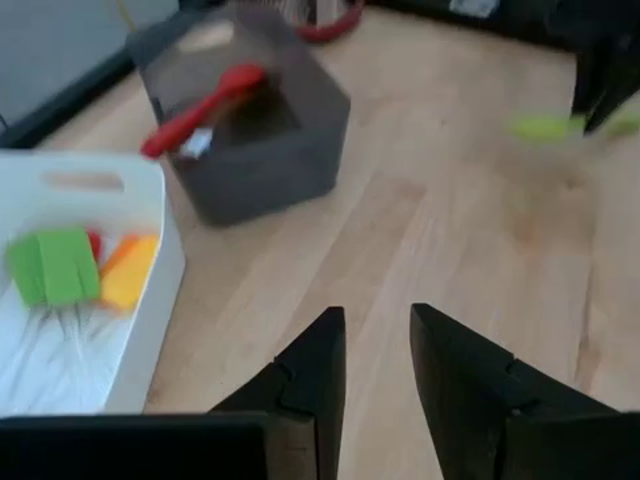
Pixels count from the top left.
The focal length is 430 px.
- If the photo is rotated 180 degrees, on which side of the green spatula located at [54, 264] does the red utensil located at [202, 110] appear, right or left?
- left
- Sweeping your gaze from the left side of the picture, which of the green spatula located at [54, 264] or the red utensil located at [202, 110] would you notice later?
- the red utensil
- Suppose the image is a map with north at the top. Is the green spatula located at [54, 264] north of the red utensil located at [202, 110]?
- no
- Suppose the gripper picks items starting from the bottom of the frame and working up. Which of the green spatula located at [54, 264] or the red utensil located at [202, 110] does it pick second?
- the red utensil
